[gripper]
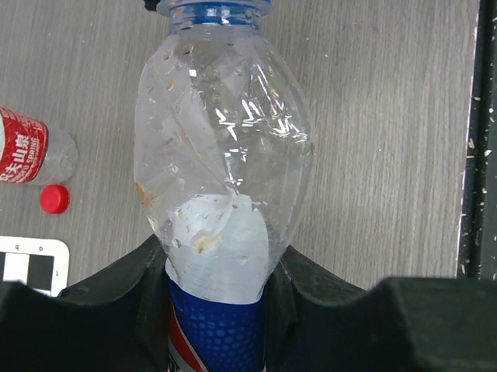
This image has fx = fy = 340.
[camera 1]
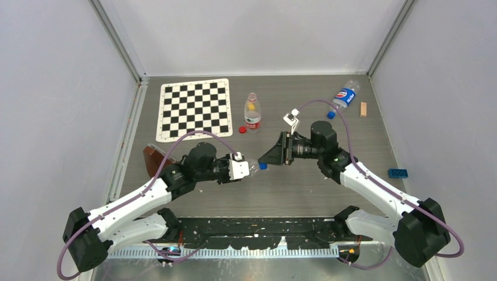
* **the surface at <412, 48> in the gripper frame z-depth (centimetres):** 27.2
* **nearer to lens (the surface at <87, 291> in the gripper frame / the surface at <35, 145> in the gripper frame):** surface at <87, 291> in the gripper frame
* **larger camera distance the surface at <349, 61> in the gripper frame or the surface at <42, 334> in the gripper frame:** surface at <349, 61> in the gripper frame
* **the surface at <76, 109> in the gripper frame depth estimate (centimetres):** 36.0
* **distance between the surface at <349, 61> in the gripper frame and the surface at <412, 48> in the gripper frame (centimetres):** 4.7
